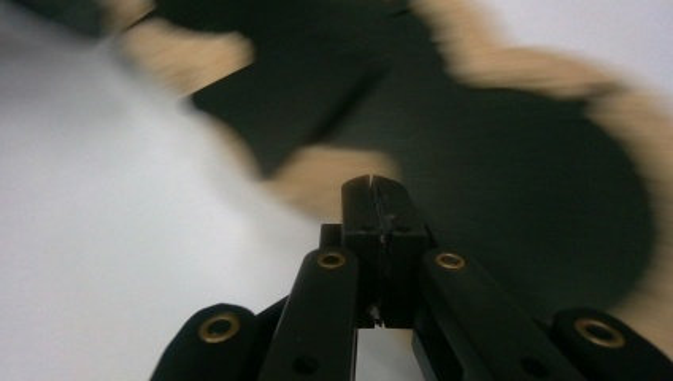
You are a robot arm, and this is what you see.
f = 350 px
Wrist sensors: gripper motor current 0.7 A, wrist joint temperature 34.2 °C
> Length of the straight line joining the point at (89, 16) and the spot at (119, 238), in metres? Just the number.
0.144
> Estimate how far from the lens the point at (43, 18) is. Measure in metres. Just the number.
0.202
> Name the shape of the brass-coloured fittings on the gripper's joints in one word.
Round
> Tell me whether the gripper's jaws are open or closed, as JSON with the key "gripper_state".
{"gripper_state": "closed"}
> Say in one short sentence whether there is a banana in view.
No, there is no banana in view.
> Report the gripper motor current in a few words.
It reads 0.7 A.
